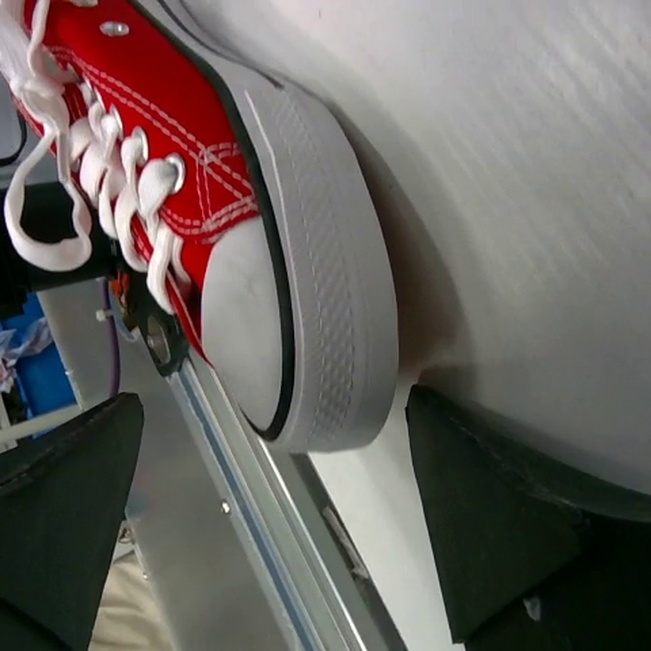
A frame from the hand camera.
Compared with the fingertips, the red shoe at (219,172) sits off to the side by 1.3 cm to the left.
For the fingertips to be even with the red shoe at (219,172), the arm must advance 3.2 cm.
